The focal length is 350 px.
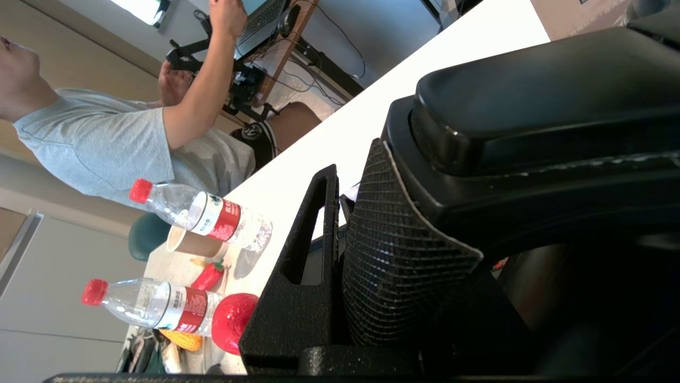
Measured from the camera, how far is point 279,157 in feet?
2.184

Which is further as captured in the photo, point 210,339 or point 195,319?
point 210,339

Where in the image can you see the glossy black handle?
[530, 111]

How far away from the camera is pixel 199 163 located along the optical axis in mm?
1032

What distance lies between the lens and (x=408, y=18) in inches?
64.11

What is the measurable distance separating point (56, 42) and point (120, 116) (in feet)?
7.362

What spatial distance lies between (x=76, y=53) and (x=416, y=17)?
239.0cm

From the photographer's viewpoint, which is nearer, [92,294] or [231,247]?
[92,294]

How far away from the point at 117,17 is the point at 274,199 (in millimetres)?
3230

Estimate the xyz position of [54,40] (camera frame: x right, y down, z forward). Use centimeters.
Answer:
(-196.4, -107.3, 235.5)

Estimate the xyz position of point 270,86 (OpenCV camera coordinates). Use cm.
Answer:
(-21.6, -33.9, 107.4)

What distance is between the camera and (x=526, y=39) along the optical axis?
0.357 m

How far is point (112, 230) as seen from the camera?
1.882 meters

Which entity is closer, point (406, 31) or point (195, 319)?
point (195, 319)

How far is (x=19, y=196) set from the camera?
1.656 meters

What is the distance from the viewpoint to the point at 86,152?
800 millimetres

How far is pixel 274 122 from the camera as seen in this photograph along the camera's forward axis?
1293mm

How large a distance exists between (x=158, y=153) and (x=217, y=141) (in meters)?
0.293
